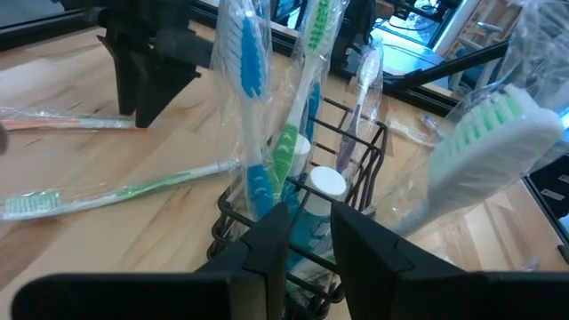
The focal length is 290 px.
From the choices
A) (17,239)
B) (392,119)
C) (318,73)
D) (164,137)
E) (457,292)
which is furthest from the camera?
(392,119)

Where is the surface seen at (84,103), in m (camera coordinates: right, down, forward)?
(-0.218, -0.064, 0.306)

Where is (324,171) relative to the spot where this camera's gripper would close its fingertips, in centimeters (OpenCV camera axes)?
(1.3, -1.4, 6.4)

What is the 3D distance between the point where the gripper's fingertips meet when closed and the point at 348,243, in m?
0.027

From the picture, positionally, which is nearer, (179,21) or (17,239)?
(17,239)

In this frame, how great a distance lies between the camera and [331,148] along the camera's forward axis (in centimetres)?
37.5

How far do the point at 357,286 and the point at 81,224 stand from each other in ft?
0.710

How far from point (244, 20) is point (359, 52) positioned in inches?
21.16

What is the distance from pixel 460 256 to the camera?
0.297 meters

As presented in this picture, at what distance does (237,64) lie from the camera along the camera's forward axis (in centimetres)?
8.7

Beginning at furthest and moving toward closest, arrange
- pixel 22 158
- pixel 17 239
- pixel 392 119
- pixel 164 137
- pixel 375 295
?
pixel 392 119 > pixel 164 137 > pixel 22 158 > pixel 17 239 > pixel 375 295

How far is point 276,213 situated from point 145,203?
187mm

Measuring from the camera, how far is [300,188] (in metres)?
0.166

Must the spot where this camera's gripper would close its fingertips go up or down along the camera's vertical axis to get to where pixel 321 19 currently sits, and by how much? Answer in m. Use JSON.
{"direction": "up", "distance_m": 0.079}

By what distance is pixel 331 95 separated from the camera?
0.496 meters

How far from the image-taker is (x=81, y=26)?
16.55 inches

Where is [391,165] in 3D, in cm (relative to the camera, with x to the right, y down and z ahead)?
(14.1, 0.4, 38.6)

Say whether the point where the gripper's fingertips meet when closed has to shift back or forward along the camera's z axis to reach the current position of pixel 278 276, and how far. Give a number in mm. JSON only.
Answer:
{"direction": "back", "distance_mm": 40}

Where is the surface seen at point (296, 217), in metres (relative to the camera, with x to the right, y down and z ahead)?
(0.006, 0.031, 0.164)

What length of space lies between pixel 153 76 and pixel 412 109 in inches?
18.55

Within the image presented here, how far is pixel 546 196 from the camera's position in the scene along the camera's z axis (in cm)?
59.5

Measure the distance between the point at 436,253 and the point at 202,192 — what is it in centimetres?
24.0

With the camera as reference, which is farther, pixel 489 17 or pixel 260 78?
pixel 489 17

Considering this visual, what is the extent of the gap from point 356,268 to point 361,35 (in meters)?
0.543

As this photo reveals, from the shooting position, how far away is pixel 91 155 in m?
0.259

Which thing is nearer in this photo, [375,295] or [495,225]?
[375,295]

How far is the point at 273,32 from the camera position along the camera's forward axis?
0.604 metres
